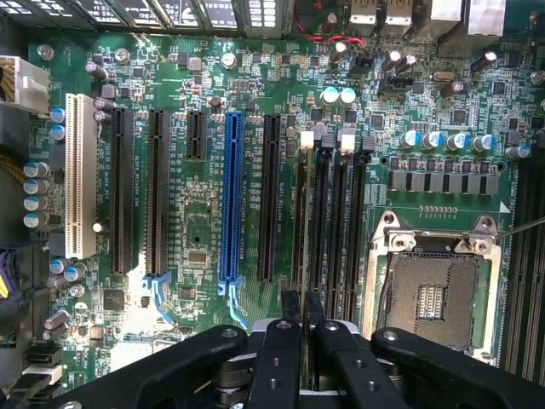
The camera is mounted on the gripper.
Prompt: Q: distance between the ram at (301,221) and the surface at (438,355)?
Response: A string stretched from the ram at (301,221) to the surface at (438,355) would measure 0.104 meters.

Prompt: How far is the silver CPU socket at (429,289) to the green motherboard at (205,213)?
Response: The distance of the silver CPU socket at (429,289) from the green motherboard at (205,213) is about 0.134 meters.

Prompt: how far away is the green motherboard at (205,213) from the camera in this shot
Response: The depth of the green motherboard at (205,213) is 0.187 meters.

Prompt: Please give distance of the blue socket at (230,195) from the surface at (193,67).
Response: Measured in 3D, the distance from the blue socket at (230,195) to the surface at (193,67) is 0.072 meters.

